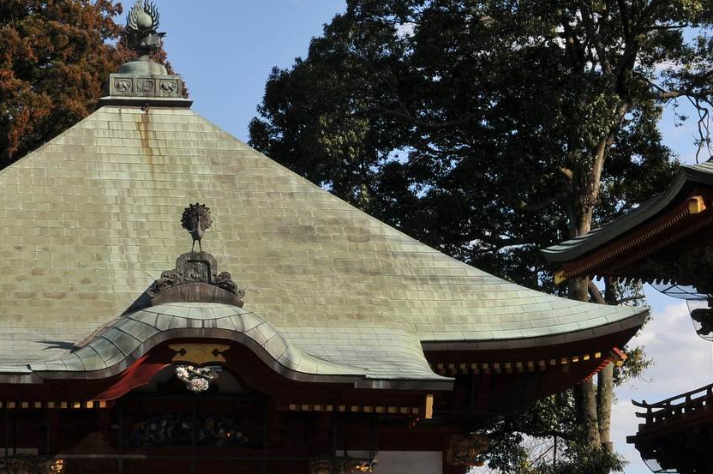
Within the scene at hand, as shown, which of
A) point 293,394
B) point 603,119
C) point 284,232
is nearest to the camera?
point 293,394

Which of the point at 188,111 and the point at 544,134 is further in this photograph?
the point at 544,134

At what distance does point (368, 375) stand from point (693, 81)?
1719 cm

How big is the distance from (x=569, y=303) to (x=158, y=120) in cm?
648

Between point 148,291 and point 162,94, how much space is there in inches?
233

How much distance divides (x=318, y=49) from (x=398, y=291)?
13.6 meters

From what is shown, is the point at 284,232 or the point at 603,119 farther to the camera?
the point at 603,119

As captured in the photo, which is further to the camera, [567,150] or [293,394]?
[567,150]

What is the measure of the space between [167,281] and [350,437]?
9.67 feet

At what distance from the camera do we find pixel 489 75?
113 ft

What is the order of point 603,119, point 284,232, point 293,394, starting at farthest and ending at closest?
point 603,119, point 284,232, point 293,394

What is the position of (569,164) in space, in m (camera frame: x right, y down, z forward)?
(4.08, -1.40, 34.04)

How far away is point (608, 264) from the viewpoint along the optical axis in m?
27.2

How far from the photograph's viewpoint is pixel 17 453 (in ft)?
66.6

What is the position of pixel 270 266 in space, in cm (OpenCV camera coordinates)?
(-108, 37, 2259)

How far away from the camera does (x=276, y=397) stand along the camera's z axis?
1963 cm

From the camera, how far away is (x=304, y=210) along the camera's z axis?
23610mm

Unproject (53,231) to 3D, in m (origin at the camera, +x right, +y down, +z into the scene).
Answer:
(-3.84, -0.07, 22.87)

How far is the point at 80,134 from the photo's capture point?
80.7 ft

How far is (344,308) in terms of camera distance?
22094 mm

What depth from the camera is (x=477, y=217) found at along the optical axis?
1362 inches

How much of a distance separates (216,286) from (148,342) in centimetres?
124

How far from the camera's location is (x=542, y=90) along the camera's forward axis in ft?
112
